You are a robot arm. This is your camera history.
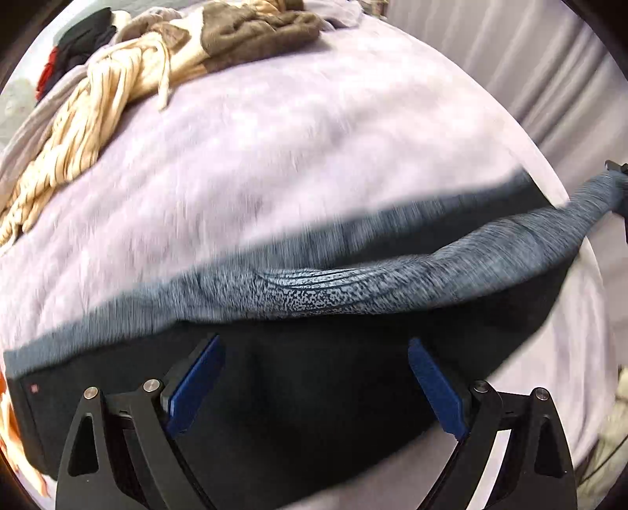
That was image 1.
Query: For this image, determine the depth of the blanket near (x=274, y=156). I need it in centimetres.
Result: Somewhere near 21.2 centimeters.
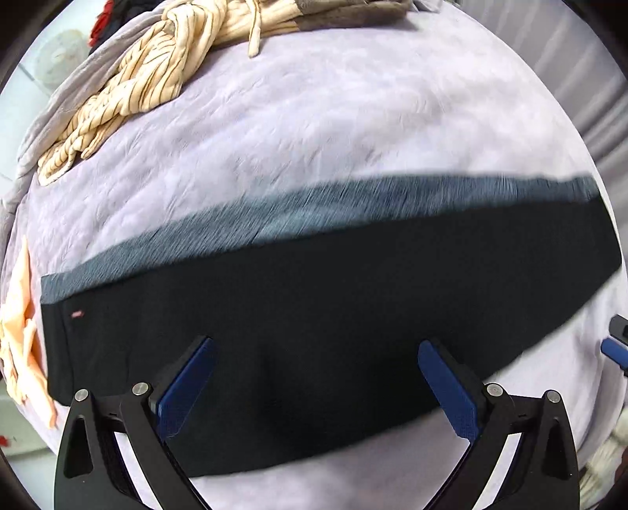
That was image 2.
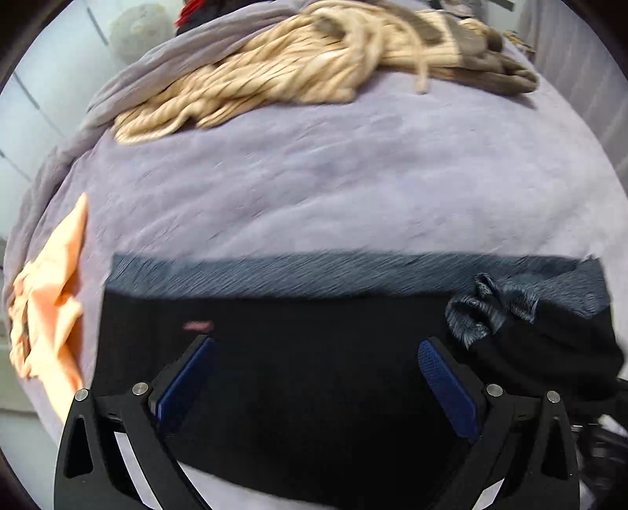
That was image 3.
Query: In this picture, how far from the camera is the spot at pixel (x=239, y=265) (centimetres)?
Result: I'd say 17.2 centimeters.
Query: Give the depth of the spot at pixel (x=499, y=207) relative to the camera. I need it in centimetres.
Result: Around 16.7 centimeters.
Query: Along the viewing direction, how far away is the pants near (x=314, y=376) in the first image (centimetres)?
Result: Its depth is about 14.7 centimeters.
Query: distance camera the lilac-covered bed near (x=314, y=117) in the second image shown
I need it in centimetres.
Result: Looks like 17.8 centimeters.
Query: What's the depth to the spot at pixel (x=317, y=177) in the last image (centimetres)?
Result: The depth is 19.6 centimeters.
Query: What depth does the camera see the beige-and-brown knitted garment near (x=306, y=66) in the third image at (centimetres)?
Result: 20.8 centimeters or so.
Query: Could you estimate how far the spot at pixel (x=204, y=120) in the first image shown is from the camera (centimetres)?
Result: Around 22.2 centimeters.
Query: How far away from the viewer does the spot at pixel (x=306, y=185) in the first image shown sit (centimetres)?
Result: It's roughly 20.5 centimeters from the lens.
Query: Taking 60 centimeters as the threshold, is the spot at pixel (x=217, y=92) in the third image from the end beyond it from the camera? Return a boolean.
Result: false
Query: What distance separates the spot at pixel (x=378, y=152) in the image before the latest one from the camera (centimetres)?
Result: 17.3 centimeters.
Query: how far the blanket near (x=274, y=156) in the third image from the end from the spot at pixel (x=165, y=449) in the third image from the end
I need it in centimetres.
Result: Roughly 22.9 centimeters in a straight line.
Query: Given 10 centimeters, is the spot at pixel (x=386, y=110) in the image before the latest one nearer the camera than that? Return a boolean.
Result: false
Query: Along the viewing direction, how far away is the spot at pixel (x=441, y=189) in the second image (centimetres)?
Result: It's roughly 16.1 centimeters from the lens.
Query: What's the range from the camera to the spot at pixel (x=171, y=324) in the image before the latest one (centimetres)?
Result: It's roughly 14.5 centimeters from the lens.
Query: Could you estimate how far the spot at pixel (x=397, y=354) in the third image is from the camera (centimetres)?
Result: Close to 13.9 centimeters.
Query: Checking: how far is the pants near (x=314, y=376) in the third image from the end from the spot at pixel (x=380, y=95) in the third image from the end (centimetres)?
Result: They're about 32.4 centimeters apart.
